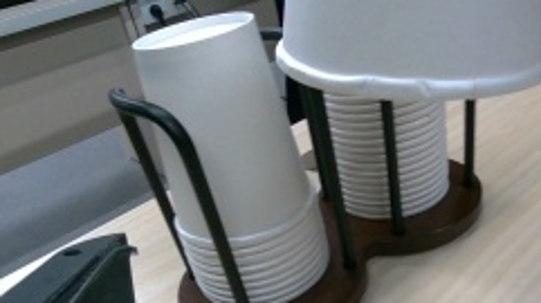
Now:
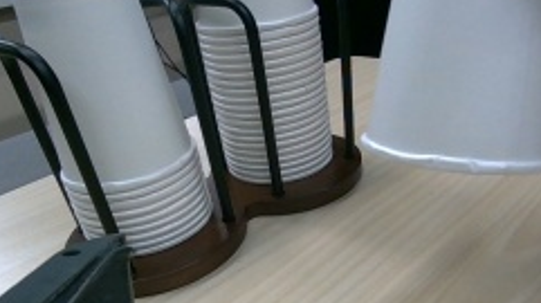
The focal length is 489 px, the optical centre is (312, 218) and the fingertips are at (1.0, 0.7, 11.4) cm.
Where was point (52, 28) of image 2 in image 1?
[177, 81]
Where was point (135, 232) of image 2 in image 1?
[258, 286]
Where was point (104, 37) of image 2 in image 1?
[230, 87]
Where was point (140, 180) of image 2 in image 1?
[264, 235]
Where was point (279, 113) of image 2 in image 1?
[400, 147]
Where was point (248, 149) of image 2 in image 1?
[366, 184]
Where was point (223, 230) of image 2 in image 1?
[346, 279]
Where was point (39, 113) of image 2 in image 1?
[157, 174]
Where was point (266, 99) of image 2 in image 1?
[391, 136]
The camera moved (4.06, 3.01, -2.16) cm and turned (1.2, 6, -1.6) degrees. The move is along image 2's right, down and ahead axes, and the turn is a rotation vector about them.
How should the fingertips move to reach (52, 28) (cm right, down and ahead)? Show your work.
Same point in image 1: (177, 81)
Lens distortion: small
Corrected for the turn = (177, 81) rotated by (-1.2, -6, 1.6) degrees = (125, 83)
Disparity in x = 125 − 52 = 73 px
Pixels from centre = 125 − 312 = -187 px
Depth = (focal length × move right − pixels from centre × move ahead) ÷ disparity = (489 × 4.06 − (-187) × (-2.16)) ÷ 73 = (1985.34 − 403.92) ÷ 73 = 1581.42 ÷ 73 = 21.7 cm
Right of the camera ≈ -11.6 cm
Down from the camera ≈ -8.6 cm
Offset = (right, down, depth) − fingertips = (-11.6, -8.6, 21.7) − (1.0, 0.7, 11.4) = (-12.6, -9.3, 10.3) cm
Between the fingers? no
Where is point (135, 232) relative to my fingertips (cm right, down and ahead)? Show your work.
Same point in image 1: (258, 286)
Lens distortion: small
Corrected for the turn = (258, 286) rotated by (-1.2, -6, 1.6) degrees = (203, 295)
Disparity in x = 203 − 135 = 68 px
Pixels from centre = 203 − 312 = -109 px
Depth = (focal length × move right − pixels from centre × move ahead) ÷ disparity = (489 × 4.06 − (-109) × (-2.16)) ÷ 68 = (1985.34 − 235.44) ÷ 68 = 1749.9 ÷ 68 = 25.7 cm
Right of the camera = (x − centre x) × depth ÷ focal length = (135 − 312) × 25.7 ÷ 489 = -9.3 cm
Down from the camera = (y − centre y) × depth ÷ focal length = (232 − 218) × 25.7 ÷ 489 = 0.7 cm
Offset = (right, down, depth) − fingertips = (-9.3, 0.7, 25.7) − (1.0, 0.7, 11.4) = (-10.3, 0.0, 14.3) cm
Between the fingers? no
